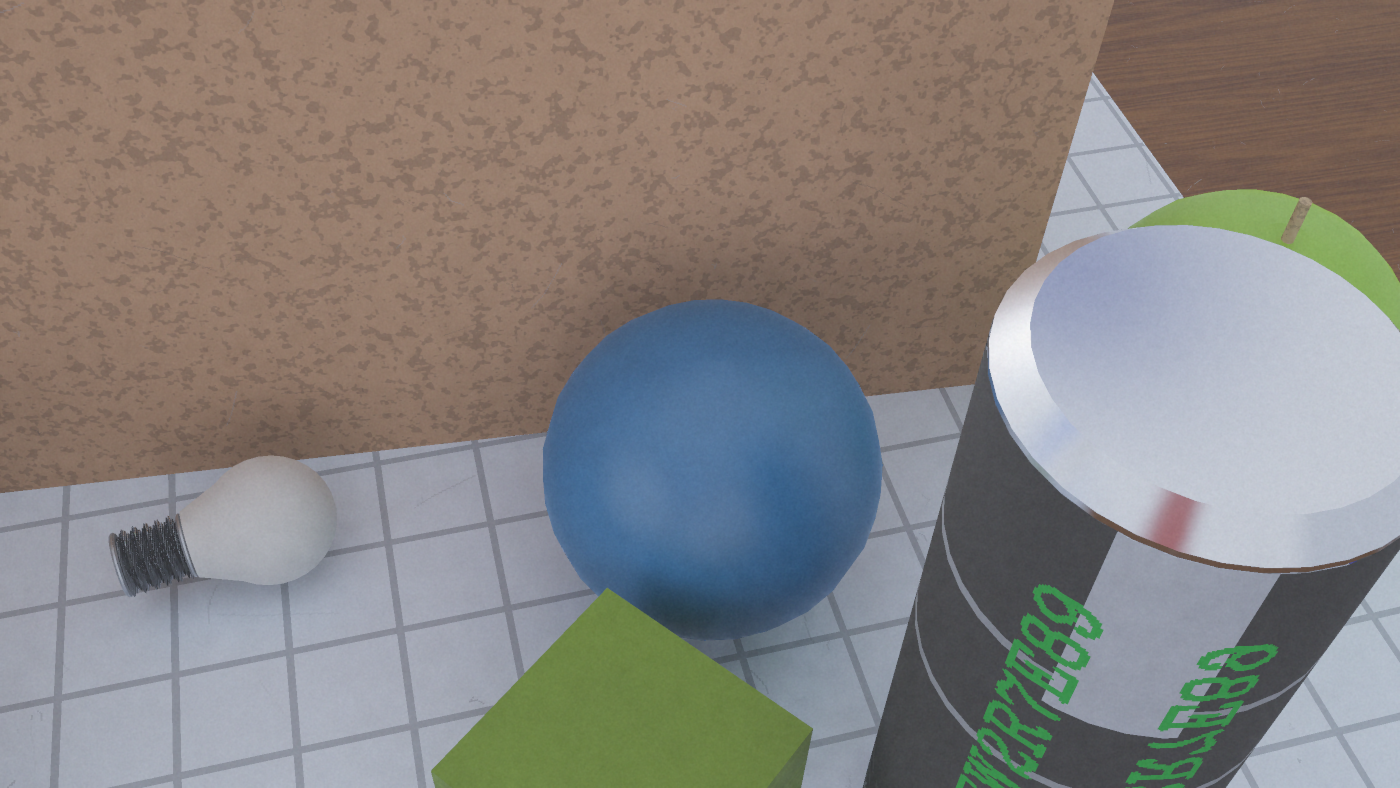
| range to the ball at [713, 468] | 24.1 cm |
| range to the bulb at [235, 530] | 27.4 cm |
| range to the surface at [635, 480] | 24.4 cm |
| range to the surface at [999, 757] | 19.2 cm |
